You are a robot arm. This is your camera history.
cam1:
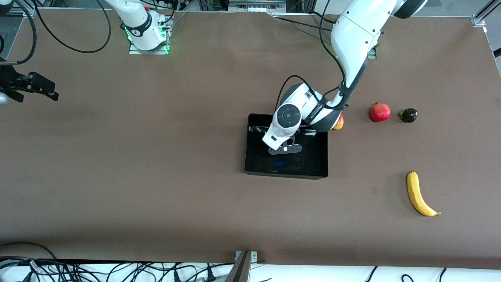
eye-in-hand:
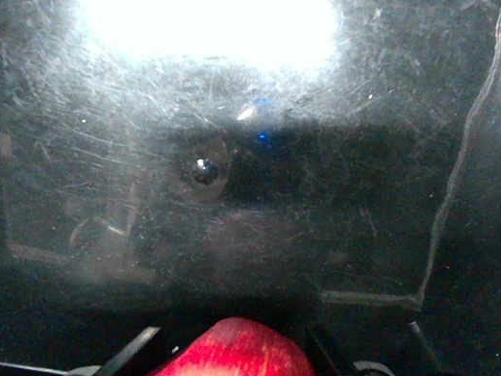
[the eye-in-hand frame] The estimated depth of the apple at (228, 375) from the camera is 10 cm.
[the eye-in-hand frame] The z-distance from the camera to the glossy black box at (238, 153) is 14 cm.
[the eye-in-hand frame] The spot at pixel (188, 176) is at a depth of 15 cm.
